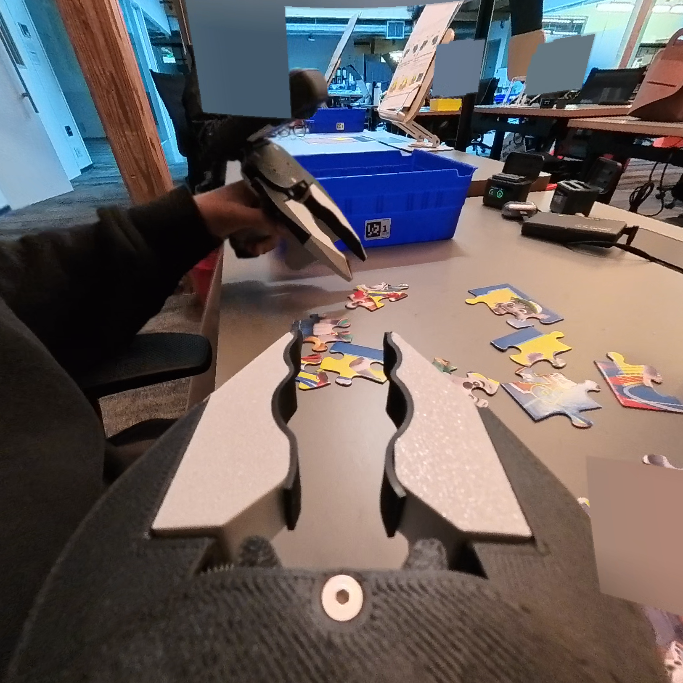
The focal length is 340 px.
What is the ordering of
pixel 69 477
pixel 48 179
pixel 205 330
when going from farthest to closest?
pixel 48 179, pixel 205 330, pixel 69 477

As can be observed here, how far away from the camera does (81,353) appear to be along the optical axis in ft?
1.183

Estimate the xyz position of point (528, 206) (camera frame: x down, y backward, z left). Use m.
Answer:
(-0.239, -0.625, -0.337)

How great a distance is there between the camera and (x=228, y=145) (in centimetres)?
34.2

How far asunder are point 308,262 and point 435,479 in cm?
33.6

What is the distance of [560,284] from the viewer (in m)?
0.425

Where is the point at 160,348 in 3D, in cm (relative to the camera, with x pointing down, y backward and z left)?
(1.0, -39.2, 20.9)

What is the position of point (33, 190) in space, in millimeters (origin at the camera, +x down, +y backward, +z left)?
(-1552, -3663, 3208)

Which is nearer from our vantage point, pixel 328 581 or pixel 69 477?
pixel 328 581

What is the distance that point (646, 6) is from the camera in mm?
4930

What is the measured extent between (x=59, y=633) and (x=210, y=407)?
1.99 inches

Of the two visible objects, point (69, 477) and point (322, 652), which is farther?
point (69, 477)

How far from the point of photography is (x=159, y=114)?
4.655 m

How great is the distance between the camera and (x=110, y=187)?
413.0cm

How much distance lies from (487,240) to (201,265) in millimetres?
1393

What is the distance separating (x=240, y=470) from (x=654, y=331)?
42.7 centimetres

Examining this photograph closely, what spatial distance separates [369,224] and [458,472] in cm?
48.1

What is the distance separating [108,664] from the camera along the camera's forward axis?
1.61 inches

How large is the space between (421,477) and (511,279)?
431 millimetres

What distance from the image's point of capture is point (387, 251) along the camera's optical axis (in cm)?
52.2

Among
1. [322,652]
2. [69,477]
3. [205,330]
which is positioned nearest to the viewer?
[322,652]

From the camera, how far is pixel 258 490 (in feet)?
0.222

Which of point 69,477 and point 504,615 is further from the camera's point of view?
point 69,477
